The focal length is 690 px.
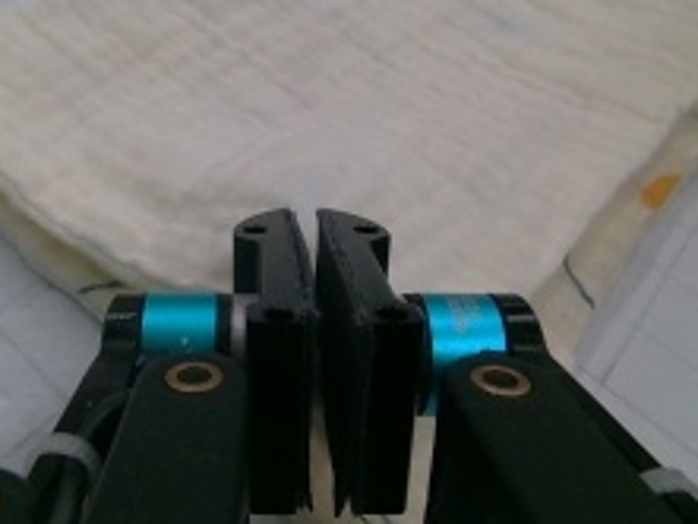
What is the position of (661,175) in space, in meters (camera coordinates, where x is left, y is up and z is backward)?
(-0.082, 0.023, -0.197)

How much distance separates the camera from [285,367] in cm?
7.8

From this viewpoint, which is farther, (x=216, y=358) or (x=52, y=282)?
(x=52, y=282)

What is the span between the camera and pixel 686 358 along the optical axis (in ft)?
0.534

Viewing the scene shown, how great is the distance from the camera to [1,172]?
0.132 meters

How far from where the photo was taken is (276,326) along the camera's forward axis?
7.7cm

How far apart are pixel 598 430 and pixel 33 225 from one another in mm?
109

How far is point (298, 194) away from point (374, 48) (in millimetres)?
63

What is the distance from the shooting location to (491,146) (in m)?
0.186

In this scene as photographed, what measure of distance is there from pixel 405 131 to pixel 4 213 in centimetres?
10.1

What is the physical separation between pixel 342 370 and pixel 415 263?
6.7cm

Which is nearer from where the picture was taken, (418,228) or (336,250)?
(336,250)

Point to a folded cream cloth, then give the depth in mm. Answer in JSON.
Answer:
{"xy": [390, 64], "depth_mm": 196}

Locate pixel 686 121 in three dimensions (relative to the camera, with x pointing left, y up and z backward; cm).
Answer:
(-9.6, 4.1, -21.5)

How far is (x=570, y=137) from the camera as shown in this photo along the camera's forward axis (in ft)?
0.644

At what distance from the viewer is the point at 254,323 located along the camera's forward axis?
7.8cm

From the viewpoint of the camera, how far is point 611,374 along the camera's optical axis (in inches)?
6.09

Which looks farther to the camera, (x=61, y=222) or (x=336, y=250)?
(x=61, y=222)
